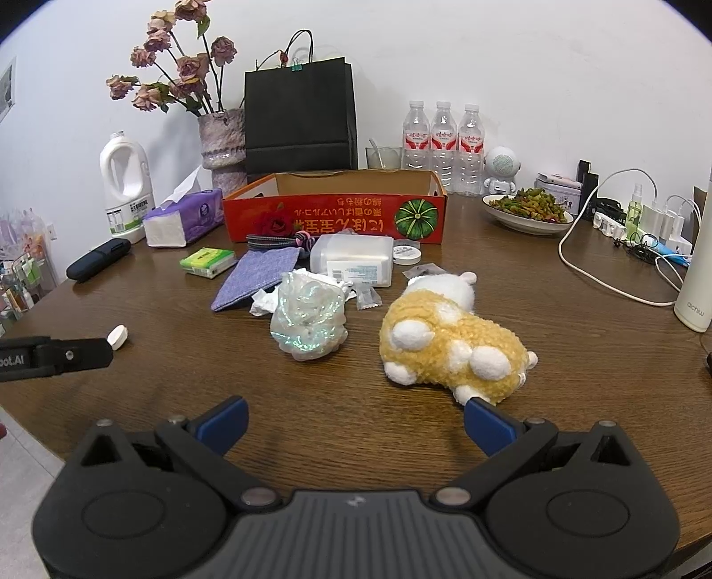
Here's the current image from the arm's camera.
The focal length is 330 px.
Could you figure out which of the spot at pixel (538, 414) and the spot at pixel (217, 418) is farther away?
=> The spot at pixel (538, 414).
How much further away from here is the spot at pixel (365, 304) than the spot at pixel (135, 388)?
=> About 8.6 centimeters.
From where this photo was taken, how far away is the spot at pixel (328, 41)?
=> About 59.6 centimeters.
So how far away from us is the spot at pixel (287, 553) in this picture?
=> About 4.1 centimeters.
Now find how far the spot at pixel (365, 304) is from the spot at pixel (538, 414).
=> About 18.6 centimeters.
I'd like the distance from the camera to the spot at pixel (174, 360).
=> About 26.3 centimeters.
